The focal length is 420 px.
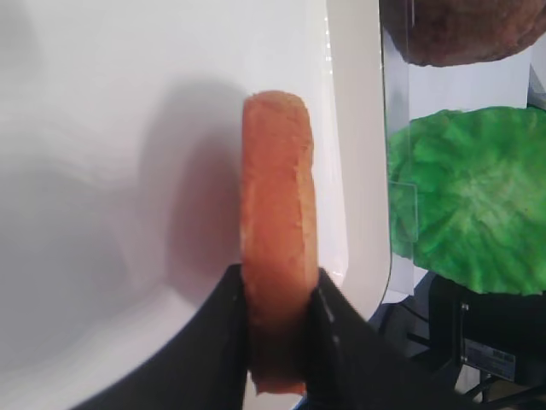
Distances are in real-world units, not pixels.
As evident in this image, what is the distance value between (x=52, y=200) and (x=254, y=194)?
6.9 centimetres

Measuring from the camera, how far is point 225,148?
0.559 ft

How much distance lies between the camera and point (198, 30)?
0.152 metres

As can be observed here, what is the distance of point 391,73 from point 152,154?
0.144 meters

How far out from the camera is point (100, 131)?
0.432 ft

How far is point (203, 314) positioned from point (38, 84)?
0.082 meters

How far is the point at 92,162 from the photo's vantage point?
0.132 m

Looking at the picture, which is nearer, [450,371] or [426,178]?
[426,178]

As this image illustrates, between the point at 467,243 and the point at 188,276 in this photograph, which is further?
the point at 467,243

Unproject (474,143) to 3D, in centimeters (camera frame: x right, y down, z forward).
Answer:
(11.7, -2.4, 24.6)

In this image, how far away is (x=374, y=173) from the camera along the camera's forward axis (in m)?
0.234

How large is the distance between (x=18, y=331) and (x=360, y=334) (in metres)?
0.103

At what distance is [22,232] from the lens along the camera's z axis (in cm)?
12.0

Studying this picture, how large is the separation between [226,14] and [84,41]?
0.057 meters

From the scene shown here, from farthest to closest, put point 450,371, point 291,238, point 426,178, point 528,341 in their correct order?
1. point 450,371
2. point 528,341
3. point 426,178
4. point 291,238

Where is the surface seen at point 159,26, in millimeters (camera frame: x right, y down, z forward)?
(-38, -53, 141)

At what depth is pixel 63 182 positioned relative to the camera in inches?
4.97

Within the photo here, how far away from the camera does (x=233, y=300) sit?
0.088m

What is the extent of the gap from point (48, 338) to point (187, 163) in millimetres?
72

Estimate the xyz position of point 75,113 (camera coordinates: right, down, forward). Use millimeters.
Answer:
(-59, -22, 126)

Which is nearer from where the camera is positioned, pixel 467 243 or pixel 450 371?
pixel 467 243

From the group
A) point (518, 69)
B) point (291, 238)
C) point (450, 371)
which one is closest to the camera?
point (291, 238)

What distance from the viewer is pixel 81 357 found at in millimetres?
139
